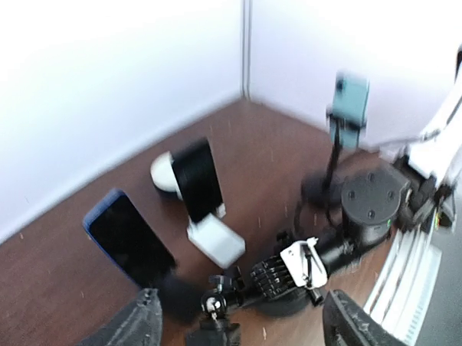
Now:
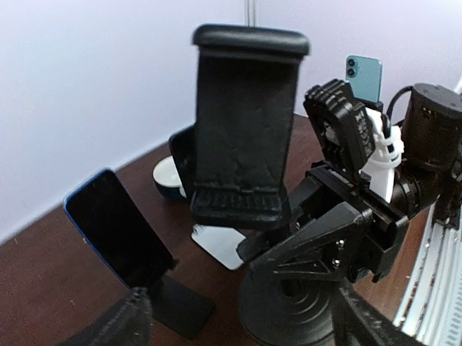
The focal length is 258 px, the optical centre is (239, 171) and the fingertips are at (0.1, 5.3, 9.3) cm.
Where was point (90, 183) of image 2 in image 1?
[109, 207]
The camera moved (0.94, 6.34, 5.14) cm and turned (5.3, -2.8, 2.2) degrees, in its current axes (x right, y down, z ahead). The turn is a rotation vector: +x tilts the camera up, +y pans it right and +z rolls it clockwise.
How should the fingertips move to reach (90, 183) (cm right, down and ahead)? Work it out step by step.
Same point in image 1: (109, 207)
Lens distortion: too large to triangulate
Depth ≈ 23.6 cm
Right of the camera ≈ -15.3 cm
Down from the camera ≈ 1.2 cm
Offset = (right, down, depth) - fingertips = (-15.3, 1.2, 23.6) - (0.1, 5.3, 9.3) = (-15.4, -4.1, 14.3) cm
Between the fingers? no
